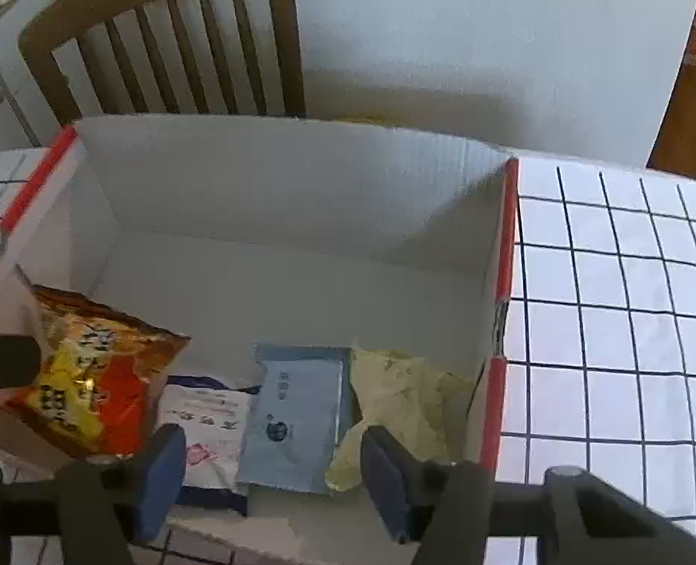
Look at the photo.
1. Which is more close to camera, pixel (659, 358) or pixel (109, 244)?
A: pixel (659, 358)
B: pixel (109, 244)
A
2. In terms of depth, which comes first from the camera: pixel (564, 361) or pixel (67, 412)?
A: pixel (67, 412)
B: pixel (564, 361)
A
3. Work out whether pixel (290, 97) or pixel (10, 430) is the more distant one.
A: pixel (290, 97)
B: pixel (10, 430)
A
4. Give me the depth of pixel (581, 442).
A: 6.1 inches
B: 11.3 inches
B
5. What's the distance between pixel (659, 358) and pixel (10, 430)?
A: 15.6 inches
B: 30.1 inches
A
